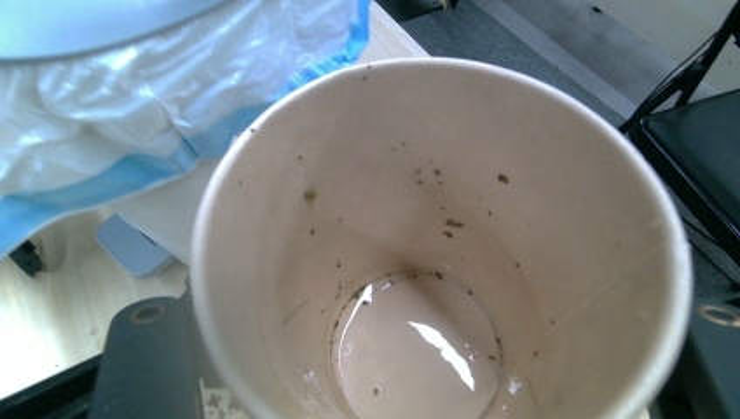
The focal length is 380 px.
Tell me if pixel [54, 187] is nearer to the camera than 9 in.
Options: No | Yes
Yes

pixel [538, 58] further from lens than pixel [95, 100]
Options: No | Yes
Yes

I need the actual distance from pixel [538, 58] to pixel [486, 56], not the on-screen one.
Options: 4.0 in | 8.7 in
8.7 in

camera-to-pixel [510, 20] minus camera-to-pixel [686, 138]?
Options: 16.1 in | 140.8 in | 33.2 in | 68.3 in
33.2 in

Which is further into the scene, pixel [75, 173] or pixel [486, 56]?
Options: pixel [75, 173] | pixel [486, 56]
pixel [486, 56]

